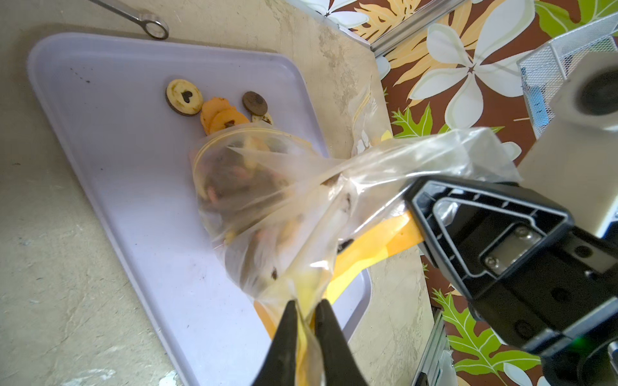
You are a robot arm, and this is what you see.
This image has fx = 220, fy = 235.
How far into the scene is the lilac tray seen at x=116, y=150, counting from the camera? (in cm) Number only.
16.6

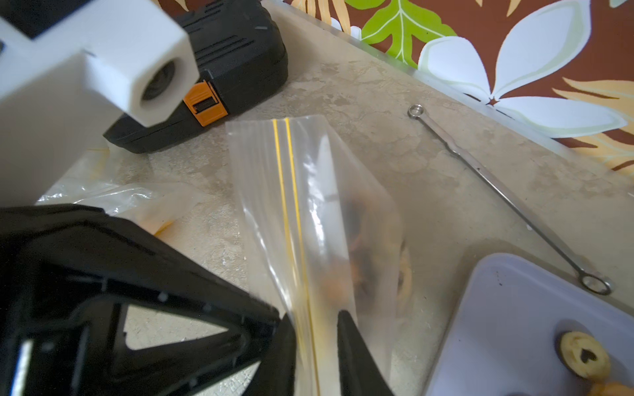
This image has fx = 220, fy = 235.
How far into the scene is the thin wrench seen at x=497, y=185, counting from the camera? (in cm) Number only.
23.7

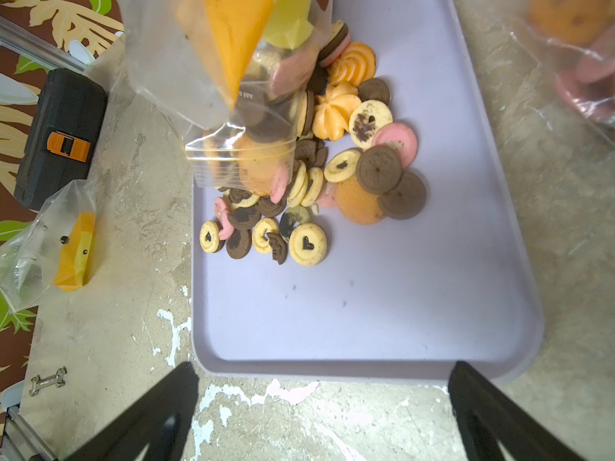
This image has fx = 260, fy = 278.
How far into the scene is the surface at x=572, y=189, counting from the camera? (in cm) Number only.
12.6

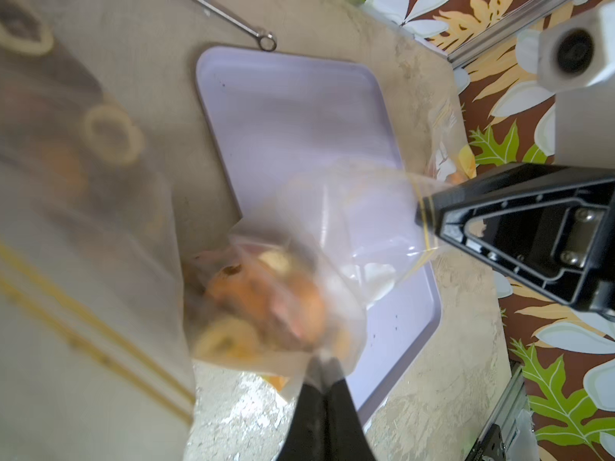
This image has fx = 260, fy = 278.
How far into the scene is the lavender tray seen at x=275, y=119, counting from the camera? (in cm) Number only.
27.1

